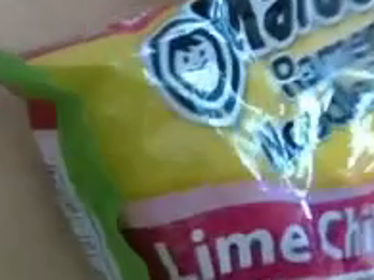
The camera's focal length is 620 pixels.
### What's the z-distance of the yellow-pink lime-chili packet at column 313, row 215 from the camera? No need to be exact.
128mm.

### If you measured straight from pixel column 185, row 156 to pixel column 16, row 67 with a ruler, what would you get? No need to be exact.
33mm.

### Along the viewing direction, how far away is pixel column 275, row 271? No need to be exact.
120mm.

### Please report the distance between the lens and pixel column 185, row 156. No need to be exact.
111mm.

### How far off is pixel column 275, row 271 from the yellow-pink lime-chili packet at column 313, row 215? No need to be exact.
14mm.

